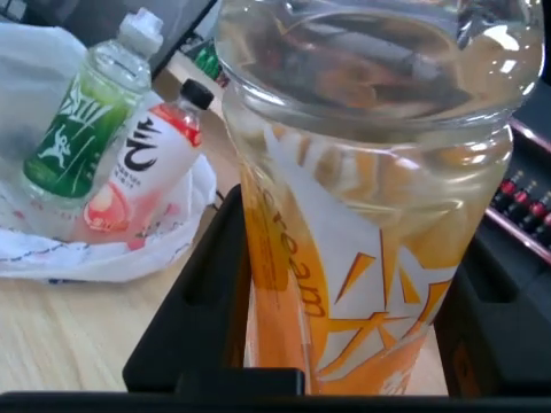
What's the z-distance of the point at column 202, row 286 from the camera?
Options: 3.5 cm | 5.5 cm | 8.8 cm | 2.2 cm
8.8 cm
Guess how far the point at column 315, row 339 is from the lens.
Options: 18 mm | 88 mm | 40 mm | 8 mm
88 mm
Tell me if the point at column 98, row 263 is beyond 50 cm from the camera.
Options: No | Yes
No
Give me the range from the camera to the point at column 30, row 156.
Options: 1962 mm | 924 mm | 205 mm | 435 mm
435 mm
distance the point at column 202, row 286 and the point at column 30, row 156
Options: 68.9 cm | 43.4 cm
43.4 cm
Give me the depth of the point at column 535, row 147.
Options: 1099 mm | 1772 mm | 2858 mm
1772 mm
